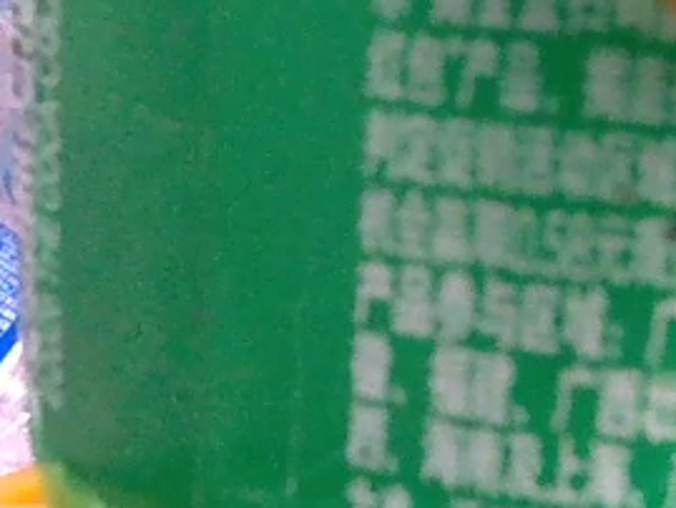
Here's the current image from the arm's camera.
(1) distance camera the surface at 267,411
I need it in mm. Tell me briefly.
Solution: From the lens, the surface at 267,411 is about 59 millimetres away.
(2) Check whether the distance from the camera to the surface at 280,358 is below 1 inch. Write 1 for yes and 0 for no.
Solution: 0
